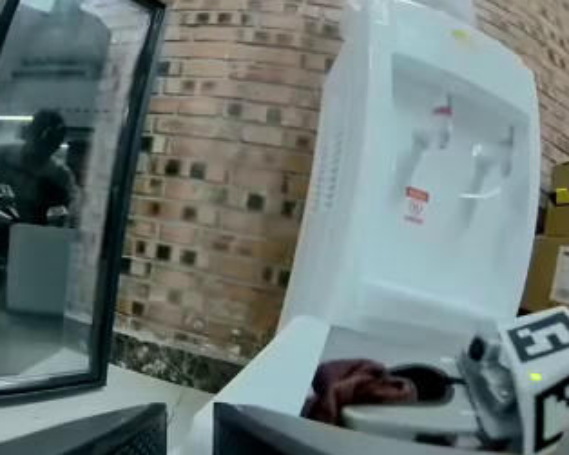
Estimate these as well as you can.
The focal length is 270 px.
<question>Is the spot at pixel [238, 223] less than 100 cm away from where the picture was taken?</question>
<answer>Yes</answer>
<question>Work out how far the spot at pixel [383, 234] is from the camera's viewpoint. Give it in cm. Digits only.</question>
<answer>35.5</answer>
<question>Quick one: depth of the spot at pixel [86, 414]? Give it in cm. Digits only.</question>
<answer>41.3</answer>
